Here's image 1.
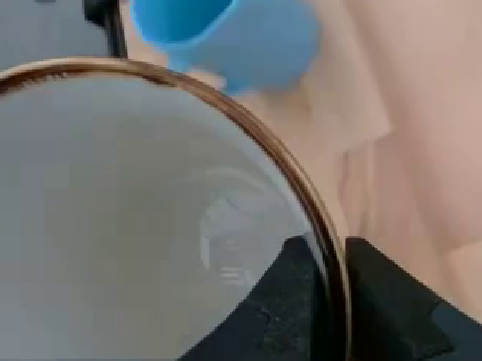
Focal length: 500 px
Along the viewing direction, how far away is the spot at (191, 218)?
Roughly 5.5 inches.
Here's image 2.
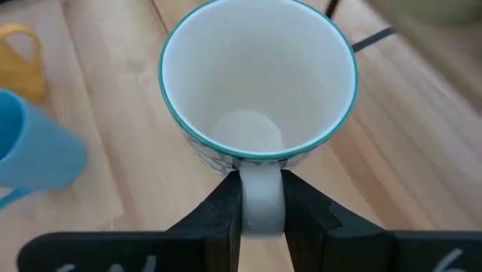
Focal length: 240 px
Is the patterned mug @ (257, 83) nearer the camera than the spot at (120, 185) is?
Yes.
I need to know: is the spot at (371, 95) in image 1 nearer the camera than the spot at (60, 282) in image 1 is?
No.
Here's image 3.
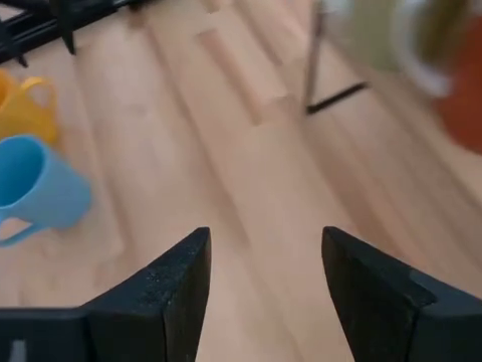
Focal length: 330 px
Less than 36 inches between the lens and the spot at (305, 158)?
Yes.
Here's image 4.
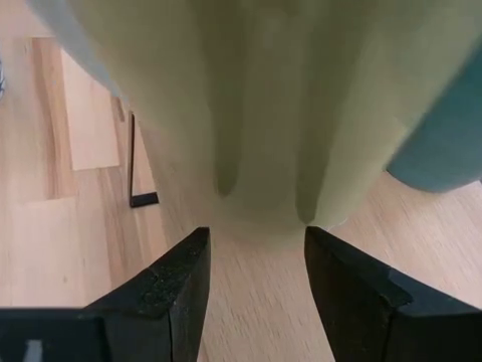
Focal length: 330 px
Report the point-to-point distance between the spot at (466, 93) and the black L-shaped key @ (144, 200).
Close to 9.7 inches.
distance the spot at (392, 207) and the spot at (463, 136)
approx 2.0 inches
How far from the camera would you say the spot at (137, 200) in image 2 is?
About 11.0 inches from the camera.
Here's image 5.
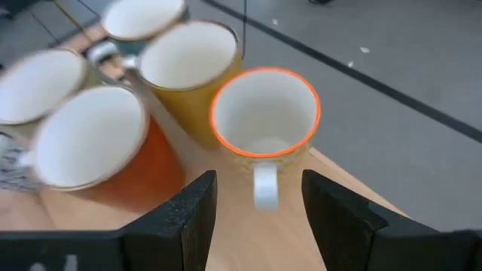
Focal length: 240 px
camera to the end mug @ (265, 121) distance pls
Looks like 8.8 inches.
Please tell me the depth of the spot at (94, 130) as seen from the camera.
Roughly 7.5 inches.
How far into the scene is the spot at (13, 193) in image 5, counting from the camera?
About 19.5 inches.
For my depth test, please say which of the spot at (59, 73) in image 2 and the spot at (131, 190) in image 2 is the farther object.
The spot at (59, 73) in image 2 lies farther out.
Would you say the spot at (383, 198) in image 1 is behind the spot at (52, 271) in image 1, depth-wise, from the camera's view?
Yes.
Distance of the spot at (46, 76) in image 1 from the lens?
The depth is 4.2 inches.
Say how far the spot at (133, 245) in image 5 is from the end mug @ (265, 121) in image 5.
Roughly 7.6 inches.
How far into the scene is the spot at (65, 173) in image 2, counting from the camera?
Maybe 10.7 inches.
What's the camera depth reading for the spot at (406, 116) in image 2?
Maybe 12.1 inches.
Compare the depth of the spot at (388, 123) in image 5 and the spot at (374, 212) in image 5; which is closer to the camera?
the spot at (374, 212) in image 5
